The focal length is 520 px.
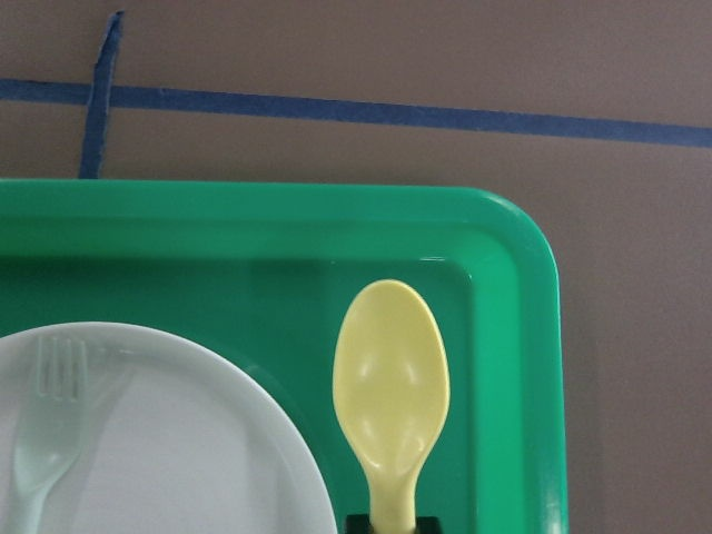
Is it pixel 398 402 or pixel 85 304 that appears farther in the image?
pixel 85 304

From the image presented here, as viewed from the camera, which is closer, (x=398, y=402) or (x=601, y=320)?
(x=398, y=402)

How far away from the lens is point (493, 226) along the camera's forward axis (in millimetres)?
198

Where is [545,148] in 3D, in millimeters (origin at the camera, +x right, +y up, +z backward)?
(87, 56, -238)

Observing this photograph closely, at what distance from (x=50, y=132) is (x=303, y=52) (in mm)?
118

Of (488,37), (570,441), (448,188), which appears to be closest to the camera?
(448,188)

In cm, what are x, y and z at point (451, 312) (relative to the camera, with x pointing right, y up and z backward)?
(4.1, -1.9, -22.3)

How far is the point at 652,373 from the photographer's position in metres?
0.227

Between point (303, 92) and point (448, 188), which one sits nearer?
point (448, 188)

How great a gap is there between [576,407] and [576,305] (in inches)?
1.75

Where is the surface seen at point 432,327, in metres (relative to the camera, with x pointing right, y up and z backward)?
(0.023, -0.018, -0.157)

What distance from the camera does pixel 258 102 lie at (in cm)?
23.3

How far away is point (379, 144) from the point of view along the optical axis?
0.234m

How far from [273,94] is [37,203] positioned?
0.107 m

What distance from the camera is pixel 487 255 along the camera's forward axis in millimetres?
209

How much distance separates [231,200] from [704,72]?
23.2cm

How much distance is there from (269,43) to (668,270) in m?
0.209

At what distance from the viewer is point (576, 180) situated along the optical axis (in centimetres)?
23.7

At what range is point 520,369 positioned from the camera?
19.6cm

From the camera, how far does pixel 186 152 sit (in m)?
0.229

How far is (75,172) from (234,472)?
5.69 inches

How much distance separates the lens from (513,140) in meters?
0.238

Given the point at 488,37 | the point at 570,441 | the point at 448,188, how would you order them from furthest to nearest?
the point at 488,37, the point at 570,441, the point at 448,188
